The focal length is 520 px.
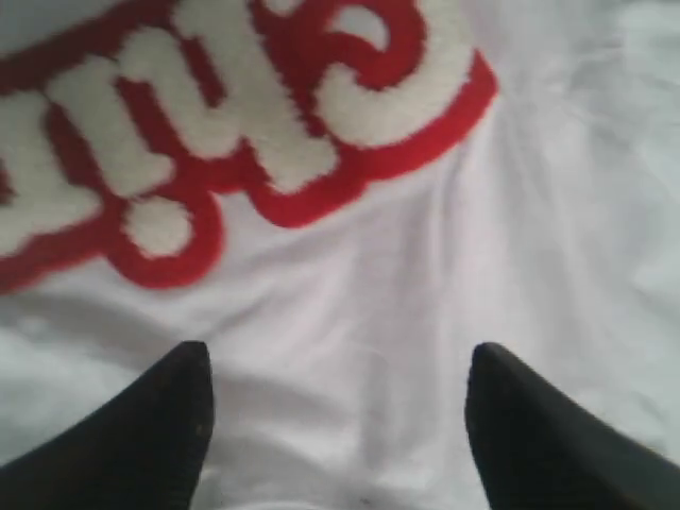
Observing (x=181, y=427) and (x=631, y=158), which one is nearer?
(x=181, y=427)

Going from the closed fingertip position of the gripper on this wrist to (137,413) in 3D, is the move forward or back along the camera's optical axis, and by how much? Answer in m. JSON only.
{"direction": "back", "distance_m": 0.036}

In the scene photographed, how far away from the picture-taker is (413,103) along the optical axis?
16.3 cm

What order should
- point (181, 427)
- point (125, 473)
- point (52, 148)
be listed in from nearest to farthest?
point (125, 473) → point (181, 427) → point (52, 148)

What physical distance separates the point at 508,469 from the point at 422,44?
0.122 metres

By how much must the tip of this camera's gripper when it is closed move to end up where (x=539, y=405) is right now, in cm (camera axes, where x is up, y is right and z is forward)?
(0.5, 3.2, -3.1)

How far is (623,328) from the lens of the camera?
6.56 inches

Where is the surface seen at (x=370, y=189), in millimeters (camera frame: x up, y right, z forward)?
(14, 10, 163)

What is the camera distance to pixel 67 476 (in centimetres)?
6.7

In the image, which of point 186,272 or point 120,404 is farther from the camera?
point 186,272

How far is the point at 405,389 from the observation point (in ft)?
0.535

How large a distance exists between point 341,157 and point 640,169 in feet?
0.317

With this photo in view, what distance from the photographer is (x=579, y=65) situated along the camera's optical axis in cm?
17.0

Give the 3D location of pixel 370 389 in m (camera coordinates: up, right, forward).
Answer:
(-0.048, 0.010, 0.162)

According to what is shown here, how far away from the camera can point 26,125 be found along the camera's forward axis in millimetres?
157

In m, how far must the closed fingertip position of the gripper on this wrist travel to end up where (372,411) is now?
0.048

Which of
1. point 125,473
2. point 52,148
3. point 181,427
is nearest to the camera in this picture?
point 125,473

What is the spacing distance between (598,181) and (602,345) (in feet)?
0.171

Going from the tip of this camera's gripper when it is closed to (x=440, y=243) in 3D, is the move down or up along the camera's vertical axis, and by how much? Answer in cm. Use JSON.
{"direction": "up", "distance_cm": 3.0}

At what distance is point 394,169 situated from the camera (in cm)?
16.3

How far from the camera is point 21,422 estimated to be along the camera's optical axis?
0.511ft

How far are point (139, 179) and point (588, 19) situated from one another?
0.495 ft

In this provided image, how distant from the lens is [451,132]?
16.5 centimetres

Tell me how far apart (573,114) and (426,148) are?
1.93 inches

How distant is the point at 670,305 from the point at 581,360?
0.034 metres

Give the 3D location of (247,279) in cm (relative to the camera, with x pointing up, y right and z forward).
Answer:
(-1.5, -2.8, 16.1)

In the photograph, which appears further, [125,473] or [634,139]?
[634,139]
